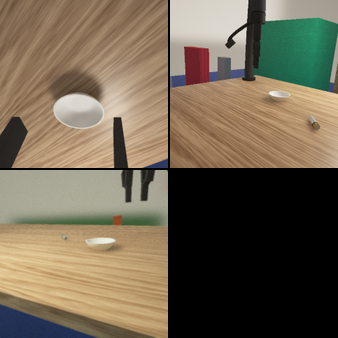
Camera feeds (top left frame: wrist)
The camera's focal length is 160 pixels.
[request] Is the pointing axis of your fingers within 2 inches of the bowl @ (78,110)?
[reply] no
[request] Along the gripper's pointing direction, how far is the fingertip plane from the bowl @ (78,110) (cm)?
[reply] Looks like 13.8 centimeters.
